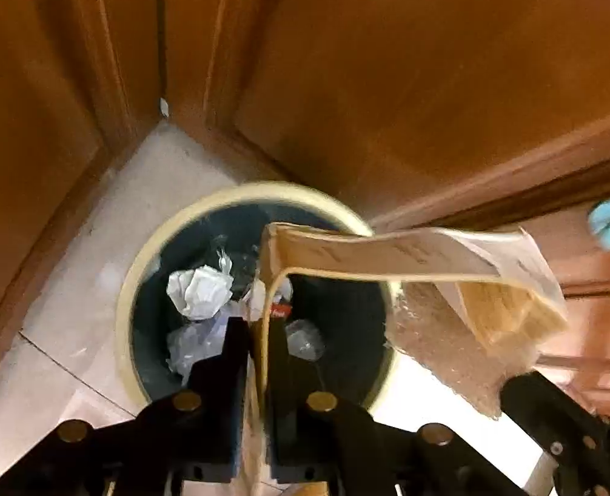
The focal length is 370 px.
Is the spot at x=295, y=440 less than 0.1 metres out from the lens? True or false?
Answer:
True.
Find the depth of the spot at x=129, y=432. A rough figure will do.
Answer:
The distance from the camera to the spot at x=129, y=432 comes out to 0.07 metres.
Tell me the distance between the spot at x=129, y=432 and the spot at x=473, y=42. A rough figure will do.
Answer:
The distance separating the spot at x=129, y=432 and the spot at x=473, y=42 is roughly 0.23 metres.
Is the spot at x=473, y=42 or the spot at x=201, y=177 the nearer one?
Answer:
Measured from the camera, the closer of the spot at x=473, y=42 and the spot at x=201, y=177 is the spot at x=473, y=42.
